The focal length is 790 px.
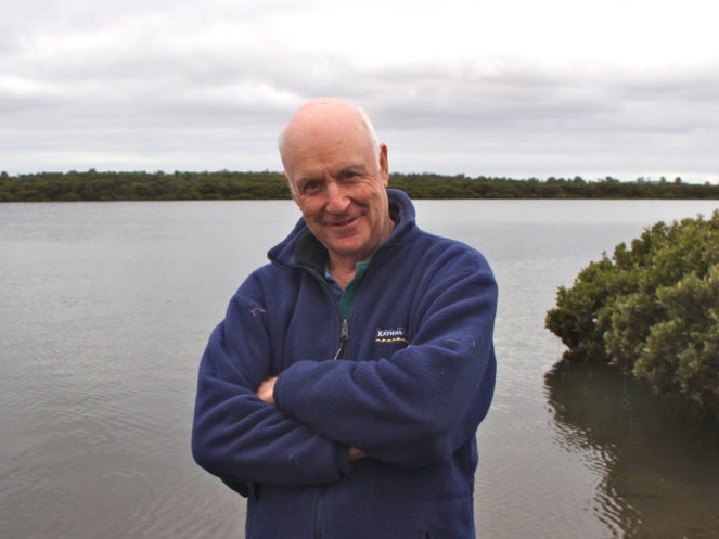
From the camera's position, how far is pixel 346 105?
2366 mm

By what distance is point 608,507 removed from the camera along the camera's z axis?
5.68m

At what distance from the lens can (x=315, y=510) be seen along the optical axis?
226cm

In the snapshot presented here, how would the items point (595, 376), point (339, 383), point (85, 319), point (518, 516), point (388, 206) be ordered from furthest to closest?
1. point (85, 319)
2. point (595, 376)
3. point (518, 516)
4. point (388, 206)
5. point (339, 383)

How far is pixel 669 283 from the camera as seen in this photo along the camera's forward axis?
24.8 feet

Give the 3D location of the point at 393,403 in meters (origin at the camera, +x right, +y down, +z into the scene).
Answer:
(0.09, 0.36, 2.15)

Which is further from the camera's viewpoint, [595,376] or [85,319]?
[85,319]

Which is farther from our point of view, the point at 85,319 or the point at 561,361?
the point at 85,319

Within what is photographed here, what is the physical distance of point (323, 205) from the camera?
7.97ft

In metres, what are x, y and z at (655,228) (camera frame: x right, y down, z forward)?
(3.54, -0.49, 9.45)

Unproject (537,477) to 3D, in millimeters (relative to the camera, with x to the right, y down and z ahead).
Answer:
(1421, 1664, 6329)

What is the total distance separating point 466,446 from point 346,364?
473 millimetres

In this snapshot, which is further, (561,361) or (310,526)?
(561,361)

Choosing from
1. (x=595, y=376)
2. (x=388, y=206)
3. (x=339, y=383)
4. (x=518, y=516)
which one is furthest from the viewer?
(x=595, y=376)

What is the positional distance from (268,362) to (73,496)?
14.4 feet

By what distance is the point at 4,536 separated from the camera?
5.58m

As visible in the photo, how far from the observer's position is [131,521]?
19.0 ft

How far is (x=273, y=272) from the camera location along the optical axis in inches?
102

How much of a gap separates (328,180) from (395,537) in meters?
1.05

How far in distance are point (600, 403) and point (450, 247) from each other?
6.33 meters

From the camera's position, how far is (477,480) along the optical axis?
629 cm

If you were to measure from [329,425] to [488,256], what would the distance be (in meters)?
21.3

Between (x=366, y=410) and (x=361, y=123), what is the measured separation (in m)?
0.85
